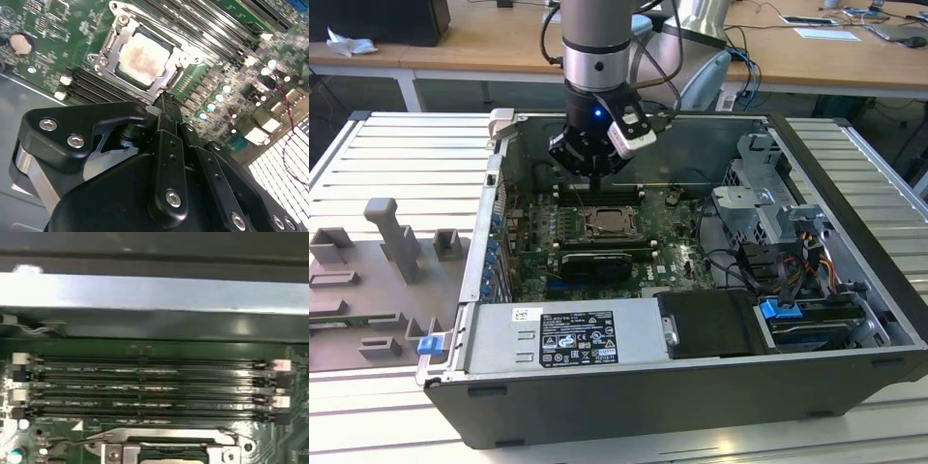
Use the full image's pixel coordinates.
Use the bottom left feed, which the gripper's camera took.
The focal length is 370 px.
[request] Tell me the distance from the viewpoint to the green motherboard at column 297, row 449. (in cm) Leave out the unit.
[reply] 23.3
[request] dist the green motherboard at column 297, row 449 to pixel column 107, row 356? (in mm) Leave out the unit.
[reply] 129
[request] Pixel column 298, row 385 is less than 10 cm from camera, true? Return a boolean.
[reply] False
